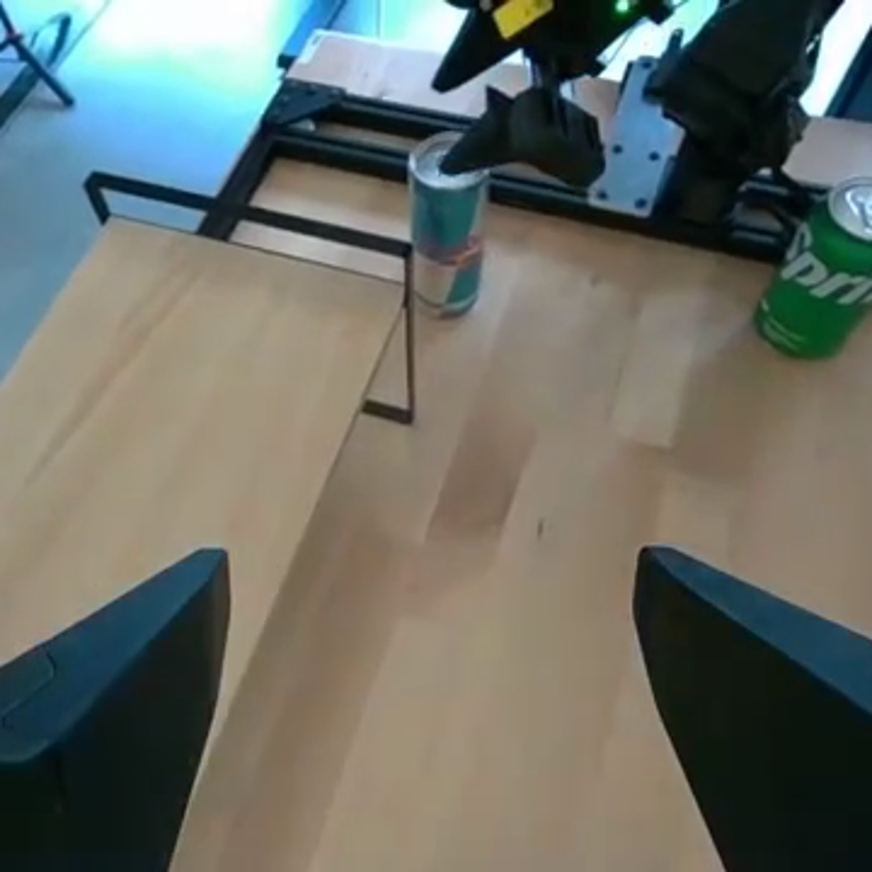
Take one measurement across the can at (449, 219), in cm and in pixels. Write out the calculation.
Physical span ≈ 13.4 cm
Endpoints: (449, 132), (449, 316)
Span in the image = 316 - 132 = 184 px
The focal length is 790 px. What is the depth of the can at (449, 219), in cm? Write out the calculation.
Depth = focal length * physical span / span in the image = 790 * 13.4 / 184 = 57.5 cm
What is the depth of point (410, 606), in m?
0.508
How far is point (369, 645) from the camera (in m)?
0.498
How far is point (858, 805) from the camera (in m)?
0.064
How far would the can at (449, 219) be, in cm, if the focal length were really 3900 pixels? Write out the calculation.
Depth = focal length * physical span / span in the image = 3900 * 13.4 / 184 = 284.0 cm
